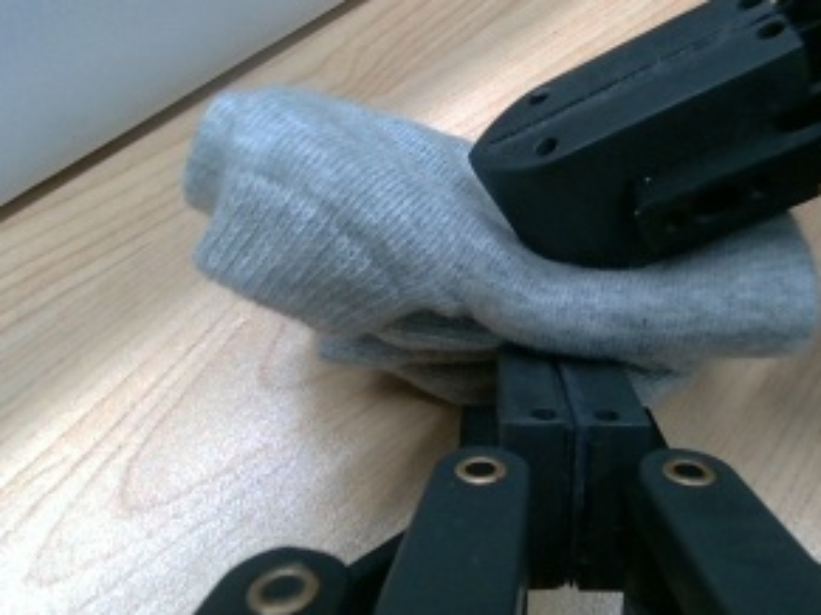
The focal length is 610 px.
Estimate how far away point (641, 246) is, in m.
0.080
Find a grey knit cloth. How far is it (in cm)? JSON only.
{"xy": [362, 238], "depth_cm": 7.5}
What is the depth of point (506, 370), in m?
0.079
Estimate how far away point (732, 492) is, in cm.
6.3
